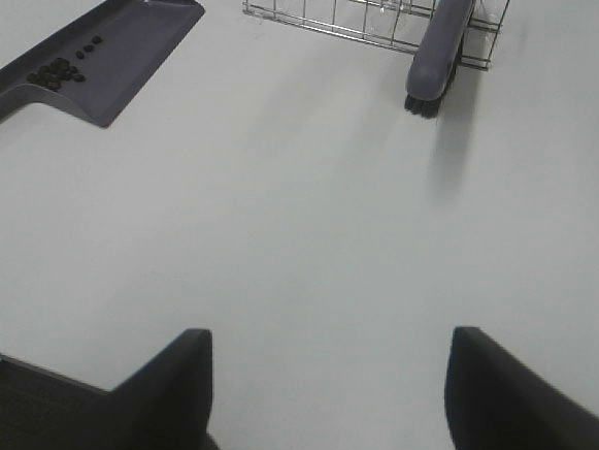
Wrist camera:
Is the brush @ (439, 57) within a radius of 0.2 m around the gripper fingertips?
No
